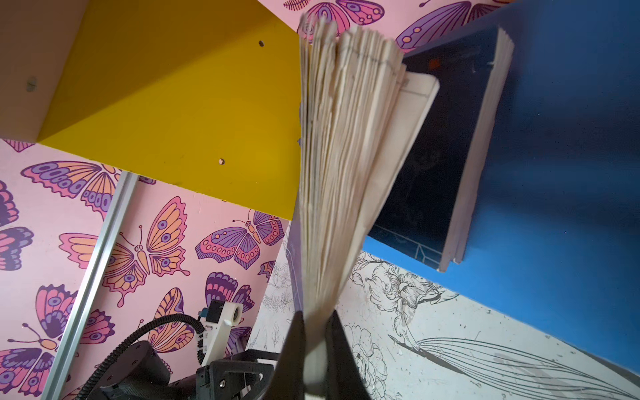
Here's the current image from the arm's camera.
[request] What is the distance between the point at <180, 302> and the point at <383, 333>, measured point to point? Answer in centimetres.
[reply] About 54.6 centimetres.
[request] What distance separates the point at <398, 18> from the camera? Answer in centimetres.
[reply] About 33.8 centimetres.
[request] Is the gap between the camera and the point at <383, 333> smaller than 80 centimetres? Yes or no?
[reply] Yes.
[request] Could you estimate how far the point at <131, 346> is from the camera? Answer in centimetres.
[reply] About 31.5 centimetres.
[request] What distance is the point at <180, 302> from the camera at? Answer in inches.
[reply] About 23.9 inches.
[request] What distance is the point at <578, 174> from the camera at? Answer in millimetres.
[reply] About 114 millimetres.
